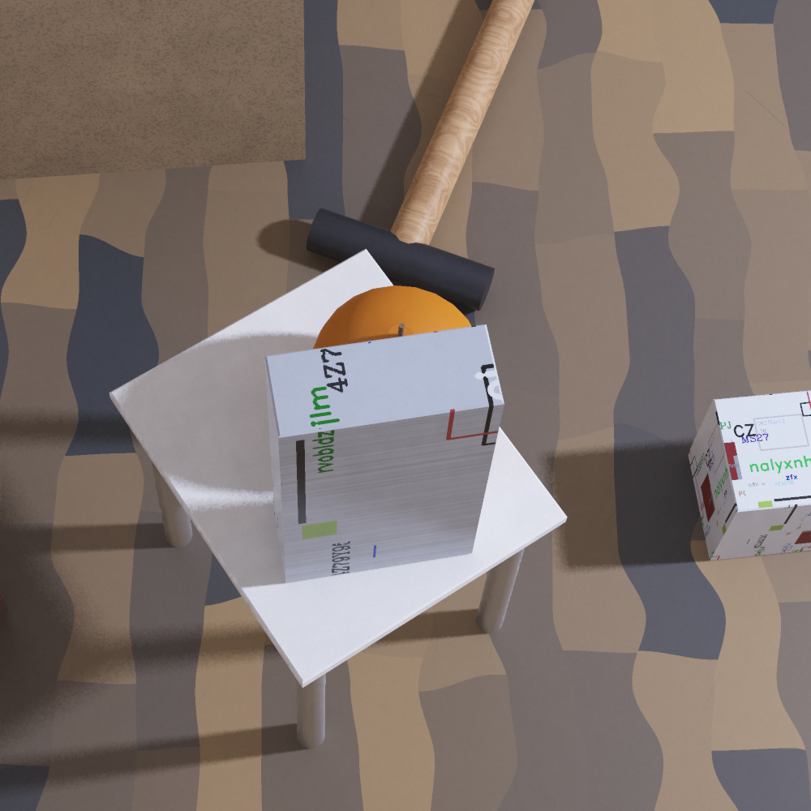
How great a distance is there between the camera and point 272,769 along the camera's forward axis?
971 mm

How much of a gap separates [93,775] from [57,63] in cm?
39.0

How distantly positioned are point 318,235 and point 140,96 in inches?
5.14

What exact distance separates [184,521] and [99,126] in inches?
9.84

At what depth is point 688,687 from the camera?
39.38 inches

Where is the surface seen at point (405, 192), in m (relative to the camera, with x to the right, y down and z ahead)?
(0.000, -0.131, 1.126)

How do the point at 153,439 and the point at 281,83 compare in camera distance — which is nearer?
the point at 153,439

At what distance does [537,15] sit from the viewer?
1.187 metres

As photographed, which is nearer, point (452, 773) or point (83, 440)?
point (452, 773)

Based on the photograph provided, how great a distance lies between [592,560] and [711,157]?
0.283 metres

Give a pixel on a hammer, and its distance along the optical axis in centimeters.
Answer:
(435,180), 110.1 centimeters

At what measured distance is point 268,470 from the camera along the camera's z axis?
856mm

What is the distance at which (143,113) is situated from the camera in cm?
107.0

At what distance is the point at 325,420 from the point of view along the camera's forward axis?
0.688 m

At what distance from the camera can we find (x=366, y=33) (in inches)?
46.26

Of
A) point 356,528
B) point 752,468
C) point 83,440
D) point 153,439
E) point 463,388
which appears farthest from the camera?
point 83,440

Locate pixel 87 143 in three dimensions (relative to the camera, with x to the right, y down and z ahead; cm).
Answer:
(-19.0, -15.7, 109.1)

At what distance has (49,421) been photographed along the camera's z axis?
1.051 m
